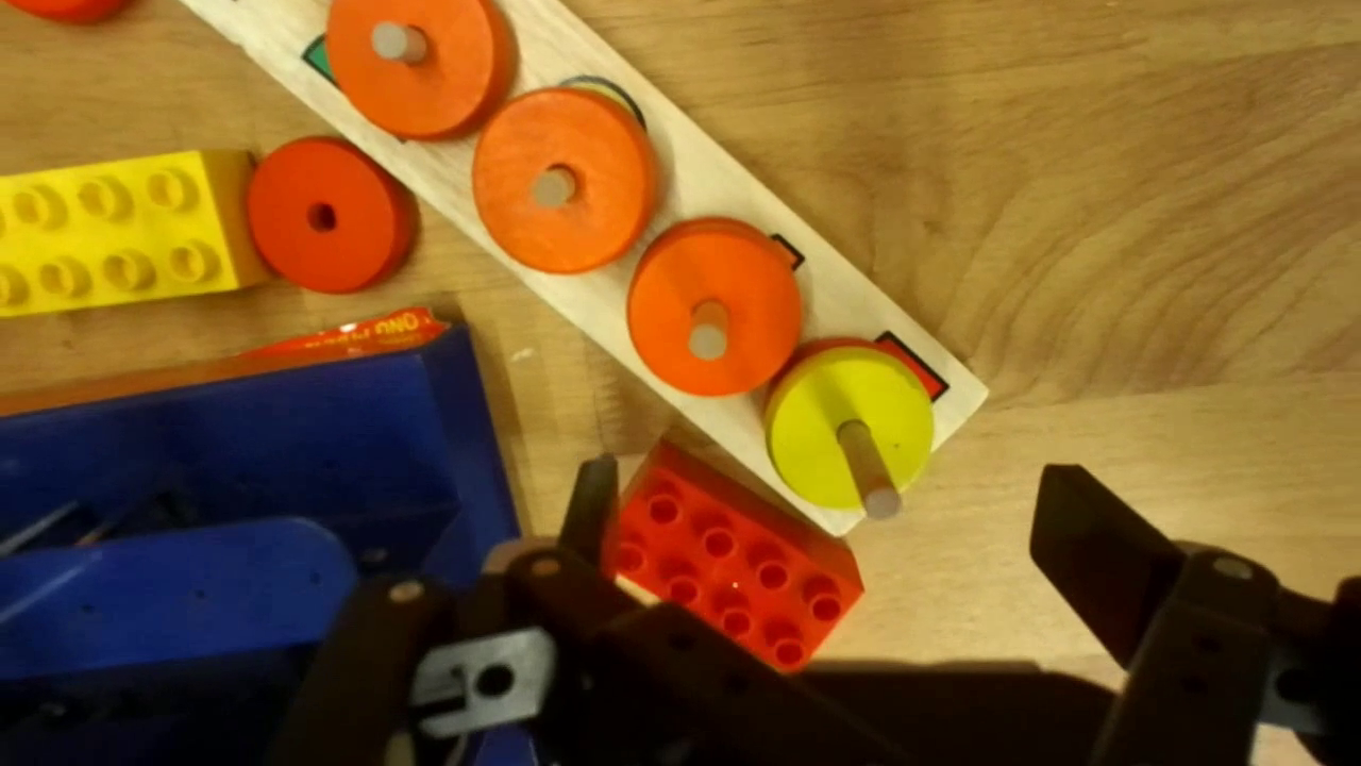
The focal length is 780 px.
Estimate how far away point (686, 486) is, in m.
0.193
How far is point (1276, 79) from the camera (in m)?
0.174
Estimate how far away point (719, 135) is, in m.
0.184
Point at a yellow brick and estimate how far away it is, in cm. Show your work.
Position in the image: (124, 232)
Endpoints: (117, 161), (135, 301)
Size in the image = sqrt((135 - 117)**2 + (301 - 161)**2) = 141 px
Actual size ~ 3.2 cm
Depth = focal length * actual size / size in the image = 780 * 3.2 / 141 = 17.7 cm
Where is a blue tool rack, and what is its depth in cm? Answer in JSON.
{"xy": [281, 482], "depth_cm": 18.2}
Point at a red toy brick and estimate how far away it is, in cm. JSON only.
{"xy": [735, 560], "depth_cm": 19.6}
